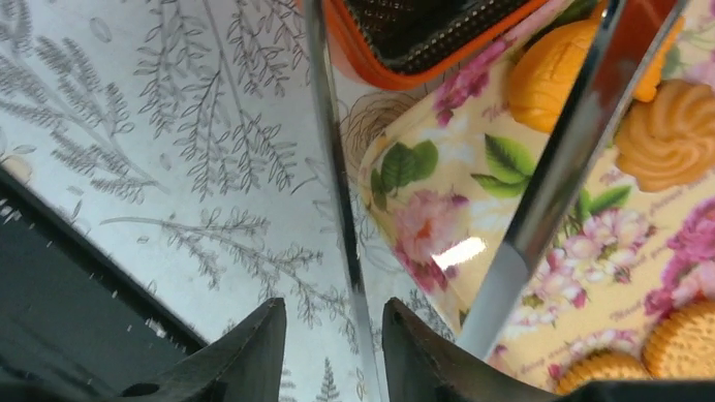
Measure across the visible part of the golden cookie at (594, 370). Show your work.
Real size ≈ 3.6 cm
Edges: (562, 376), (639, 362)
Apparent size = √((639 − 562)² + (376 − 362)²) = 78 px
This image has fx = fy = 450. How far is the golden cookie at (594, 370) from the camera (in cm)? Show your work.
Distance from the camera = focal length × real size / apparent size = 450 × 3.6 / 78 = 20.8 cm
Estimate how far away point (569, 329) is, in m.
0.212
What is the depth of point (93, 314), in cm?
18.8
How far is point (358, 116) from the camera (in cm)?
16.9
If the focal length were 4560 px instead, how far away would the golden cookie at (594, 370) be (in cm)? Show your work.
Distance from the camera = focal length × real size / apparent size = 4560 × 3.6 / 78 = 210.5 cm
